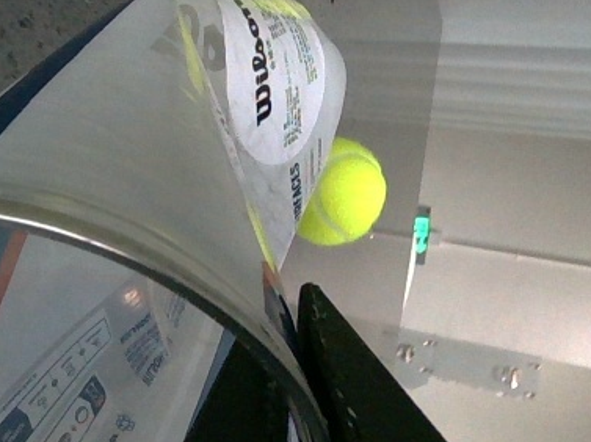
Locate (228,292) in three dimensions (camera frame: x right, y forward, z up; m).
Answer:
(-0.008, 0.074, -0.008)

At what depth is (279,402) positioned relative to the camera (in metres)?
0.074

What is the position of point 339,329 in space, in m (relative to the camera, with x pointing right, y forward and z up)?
(0.006, 0.087, -0.015)

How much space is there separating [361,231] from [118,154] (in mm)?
325

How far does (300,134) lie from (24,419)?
11.0cm

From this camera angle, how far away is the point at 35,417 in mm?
113

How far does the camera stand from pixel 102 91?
92 millimetres

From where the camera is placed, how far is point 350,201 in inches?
14.97

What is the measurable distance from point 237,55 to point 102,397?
0.279 feet

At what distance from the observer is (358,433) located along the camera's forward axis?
7.0cm

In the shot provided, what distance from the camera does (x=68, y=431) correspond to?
0.116 metres

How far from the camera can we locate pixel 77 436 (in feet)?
0.381

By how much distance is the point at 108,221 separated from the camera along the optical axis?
0.220 feet

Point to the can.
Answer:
[115,201]
